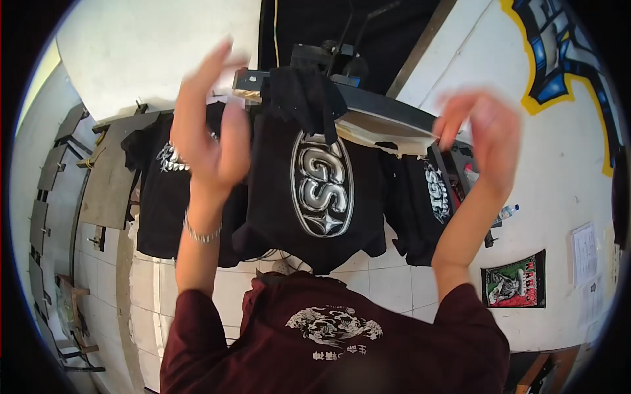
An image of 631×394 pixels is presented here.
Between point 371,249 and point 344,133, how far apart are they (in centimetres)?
48.4

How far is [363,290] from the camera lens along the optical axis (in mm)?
1331

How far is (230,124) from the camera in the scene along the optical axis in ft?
0.414

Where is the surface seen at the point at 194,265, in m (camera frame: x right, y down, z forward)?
(-0.185, 0.101, 0.247)

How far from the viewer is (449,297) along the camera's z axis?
0.252 metres

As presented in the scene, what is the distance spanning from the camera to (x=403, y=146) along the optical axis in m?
0.311

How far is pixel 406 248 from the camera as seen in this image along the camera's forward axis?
2.388 feet

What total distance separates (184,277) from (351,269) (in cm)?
127.2

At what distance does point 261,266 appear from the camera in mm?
1256

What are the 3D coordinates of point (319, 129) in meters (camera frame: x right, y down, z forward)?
(0.000, -0.088, 0.253)

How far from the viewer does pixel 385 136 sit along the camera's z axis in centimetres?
32.9

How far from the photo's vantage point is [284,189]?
564 millimetres

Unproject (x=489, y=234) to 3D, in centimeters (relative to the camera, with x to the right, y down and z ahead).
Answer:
(94.4, 20.9, 81.5)

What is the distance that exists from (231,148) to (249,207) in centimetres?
43.5

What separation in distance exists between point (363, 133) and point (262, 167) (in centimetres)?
34.9

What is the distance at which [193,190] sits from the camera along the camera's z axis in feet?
0.653
